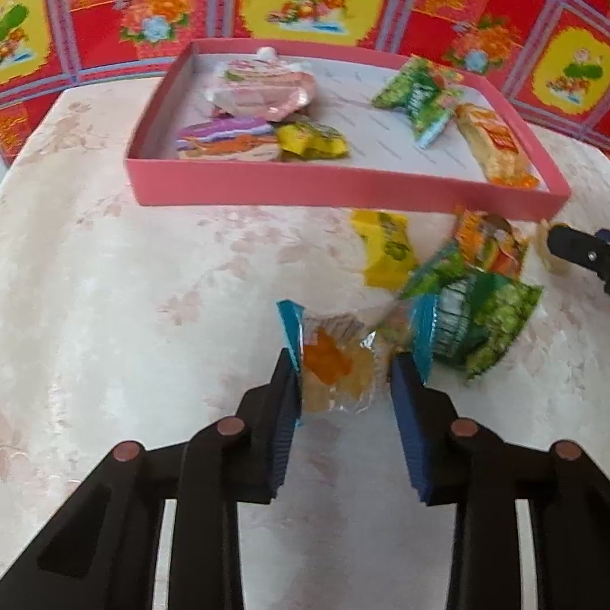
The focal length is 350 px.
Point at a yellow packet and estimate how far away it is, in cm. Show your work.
Position in the image: (390, 254)
Edges: (365, 252), (409, 242)
Size in the image = sqrt((409 - 365)^2 + (252 - 242)^2) = 45 px
Physical size: about 2.1 cm
Depth = focal length * physical size / size in the image = 350 * 2.1 / 45 = 16.3 cm
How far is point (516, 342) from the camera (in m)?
0.165
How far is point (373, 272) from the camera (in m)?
0.154
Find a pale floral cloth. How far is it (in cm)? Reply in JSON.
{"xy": [101, 319], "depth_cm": 12.7}
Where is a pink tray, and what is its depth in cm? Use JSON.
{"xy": [161, 179], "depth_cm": 15.1}
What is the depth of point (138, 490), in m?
0.054
